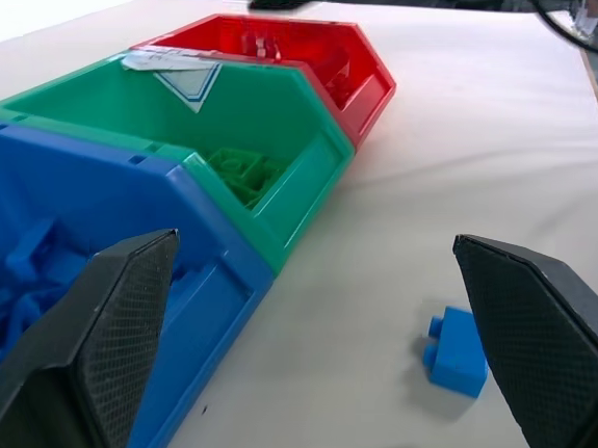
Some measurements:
the blue brick @ (459,349) depth value ... 17.3 centimetres.
the point at (403,313) depth (from camera) ... 20.5 centimetres.
far object the point at (212,360) vs the point at (413,175) ... The point at (413,175).
the point at (208,357) range from camera ... 15.4 centimetres.
